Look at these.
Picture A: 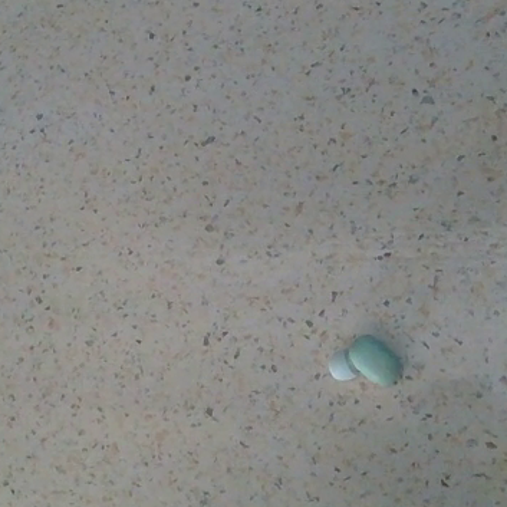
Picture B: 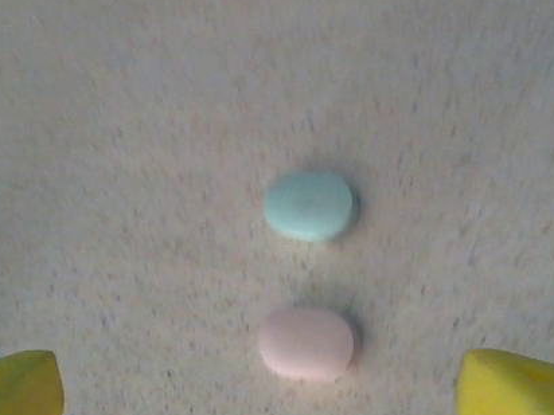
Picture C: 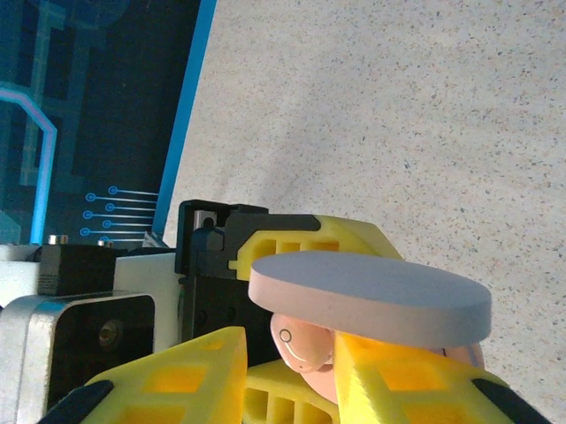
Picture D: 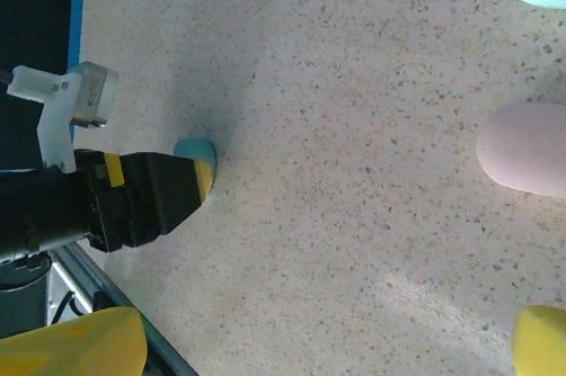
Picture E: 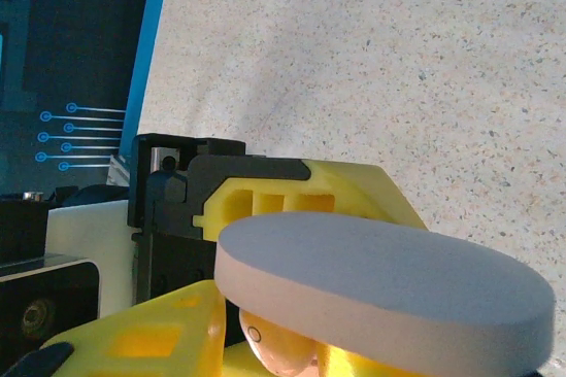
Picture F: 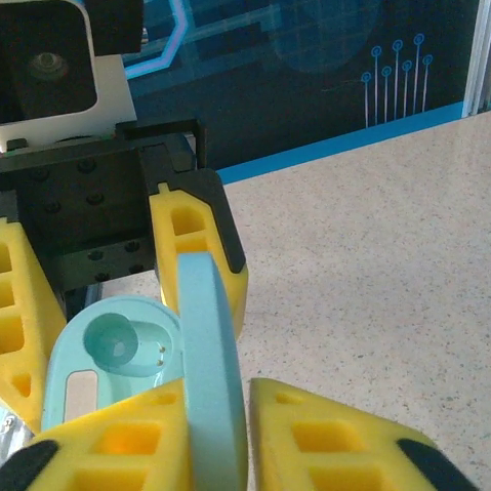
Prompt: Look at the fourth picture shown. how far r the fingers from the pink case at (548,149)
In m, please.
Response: 0.143 m

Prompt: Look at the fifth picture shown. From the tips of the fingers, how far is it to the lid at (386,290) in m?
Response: 0.039 m

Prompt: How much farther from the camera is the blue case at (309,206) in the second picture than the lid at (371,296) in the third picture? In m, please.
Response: 0.256 m

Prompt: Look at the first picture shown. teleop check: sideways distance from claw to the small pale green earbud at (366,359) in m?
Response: 0.053 m right

